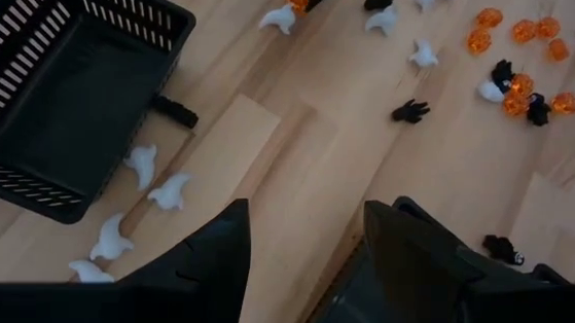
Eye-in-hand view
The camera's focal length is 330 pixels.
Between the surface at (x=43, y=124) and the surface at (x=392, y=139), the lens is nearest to the surface at (x=43, y=124).
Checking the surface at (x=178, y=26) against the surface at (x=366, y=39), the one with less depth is the surface at (x=178, y=26).
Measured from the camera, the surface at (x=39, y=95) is 0.246 metres away.
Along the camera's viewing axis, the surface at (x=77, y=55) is 0.258 metres out.
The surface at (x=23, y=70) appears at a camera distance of 0.237 metres.
